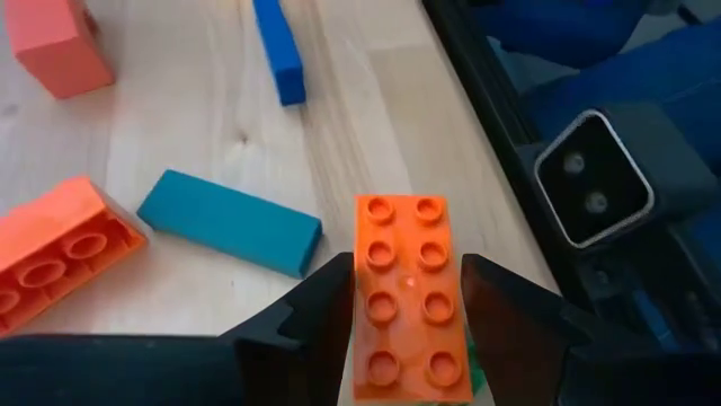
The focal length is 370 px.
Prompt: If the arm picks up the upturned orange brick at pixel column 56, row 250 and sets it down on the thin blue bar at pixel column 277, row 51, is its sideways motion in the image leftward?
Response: no

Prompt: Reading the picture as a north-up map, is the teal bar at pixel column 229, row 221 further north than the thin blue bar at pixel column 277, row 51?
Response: no

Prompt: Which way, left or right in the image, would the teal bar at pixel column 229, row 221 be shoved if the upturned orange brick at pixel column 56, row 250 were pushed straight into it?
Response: right

